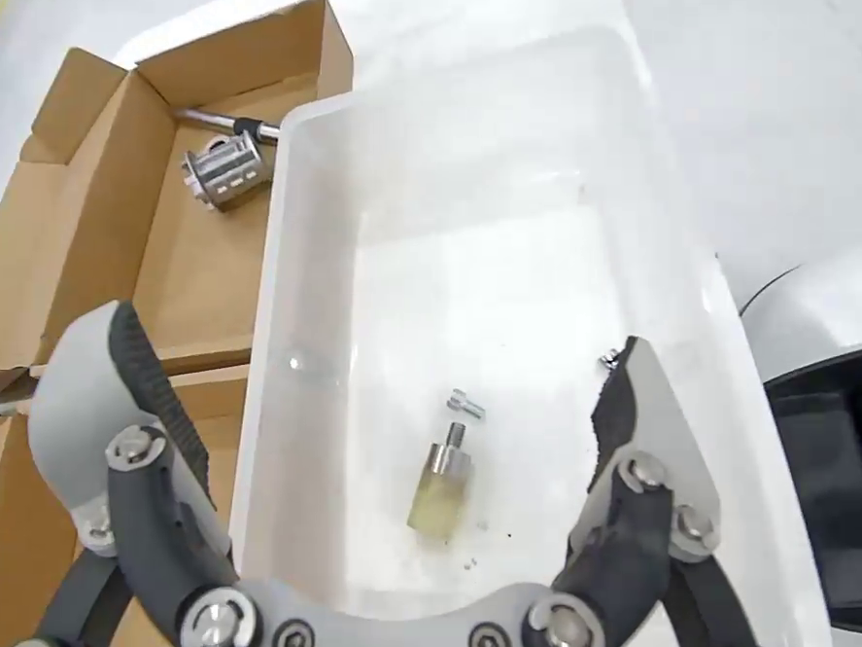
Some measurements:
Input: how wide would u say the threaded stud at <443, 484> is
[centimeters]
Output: 2.5 centimeters
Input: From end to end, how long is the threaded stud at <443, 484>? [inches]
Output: 2.5 inches
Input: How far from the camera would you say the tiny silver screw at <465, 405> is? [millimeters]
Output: 273 millimeters
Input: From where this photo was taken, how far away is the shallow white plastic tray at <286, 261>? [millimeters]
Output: 257 millimeters
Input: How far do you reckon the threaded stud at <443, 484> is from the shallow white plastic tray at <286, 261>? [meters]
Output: 0.146 meters
